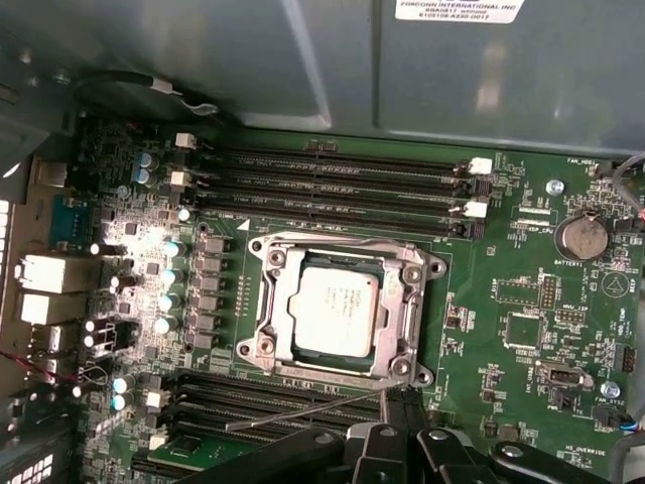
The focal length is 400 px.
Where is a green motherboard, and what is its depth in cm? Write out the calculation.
Pixel: (522, 345)
Edge pixels: (90, 301), (634, 332)
Size in the image = sqrt((634 - 90)^2 + (332 - 301)^2) = 545 px
Physical size ≈ 28.4 cm
Depth = focal length * physical size / size in the image = 400 * 28.4 / 545 = 20.8 cm
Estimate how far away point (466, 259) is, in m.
0.200
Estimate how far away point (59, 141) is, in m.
0.211
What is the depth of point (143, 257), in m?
0.223
